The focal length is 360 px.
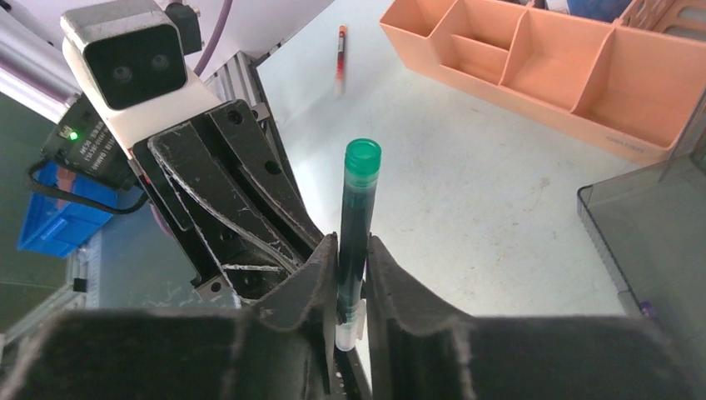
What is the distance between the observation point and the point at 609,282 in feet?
1.02

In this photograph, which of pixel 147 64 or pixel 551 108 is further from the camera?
pixel 551 108

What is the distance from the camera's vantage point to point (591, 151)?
354 millimetres

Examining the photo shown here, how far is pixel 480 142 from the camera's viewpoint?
416 millimetres

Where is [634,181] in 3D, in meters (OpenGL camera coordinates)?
(0.256, 0.017, -0.326)

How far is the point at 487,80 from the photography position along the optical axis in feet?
1.38

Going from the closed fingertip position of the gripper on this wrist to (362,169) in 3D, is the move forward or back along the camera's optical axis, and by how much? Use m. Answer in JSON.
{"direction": "back", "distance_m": 0.046}

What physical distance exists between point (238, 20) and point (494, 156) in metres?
0.58

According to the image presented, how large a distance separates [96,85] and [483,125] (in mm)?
375

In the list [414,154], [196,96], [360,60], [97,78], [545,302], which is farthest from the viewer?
[360,60]

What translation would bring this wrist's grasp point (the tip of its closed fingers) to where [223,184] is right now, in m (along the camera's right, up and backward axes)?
(-0.063, 0.024, -0.025)

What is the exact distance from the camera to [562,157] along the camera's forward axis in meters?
0.37

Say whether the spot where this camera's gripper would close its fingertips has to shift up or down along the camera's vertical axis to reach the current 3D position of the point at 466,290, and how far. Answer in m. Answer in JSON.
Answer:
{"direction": "down", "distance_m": 0.076}

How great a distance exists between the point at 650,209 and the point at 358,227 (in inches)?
12.75

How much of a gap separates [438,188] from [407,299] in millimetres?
354

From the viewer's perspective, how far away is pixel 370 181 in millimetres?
107

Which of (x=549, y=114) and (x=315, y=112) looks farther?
(x=315, y=112)

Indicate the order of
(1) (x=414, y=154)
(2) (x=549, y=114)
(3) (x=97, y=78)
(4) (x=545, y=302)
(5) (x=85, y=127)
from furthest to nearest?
(1) (x=414, y=154) > (2) (x=549, y=114) > (4) (x=545, y=302) > (5) (x=85, y=127) > (3) (x=97, y=78)

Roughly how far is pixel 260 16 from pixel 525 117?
0.56 metres

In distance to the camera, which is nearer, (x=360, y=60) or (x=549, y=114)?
(x=549, y=114)

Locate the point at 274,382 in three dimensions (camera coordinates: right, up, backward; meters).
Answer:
(-0.010, -0.023, -0.044)

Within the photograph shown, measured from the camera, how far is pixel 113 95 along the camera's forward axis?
0.563 ft

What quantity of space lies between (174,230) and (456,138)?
33.8cm

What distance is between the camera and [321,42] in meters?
0.63

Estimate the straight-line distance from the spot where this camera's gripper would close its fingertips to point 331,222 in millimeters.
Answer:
337

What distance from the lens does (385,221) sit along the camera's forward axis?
44.4 cm

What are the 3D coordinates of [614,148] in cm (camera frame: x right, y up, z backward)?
(24.3, 4.8, -33.5)
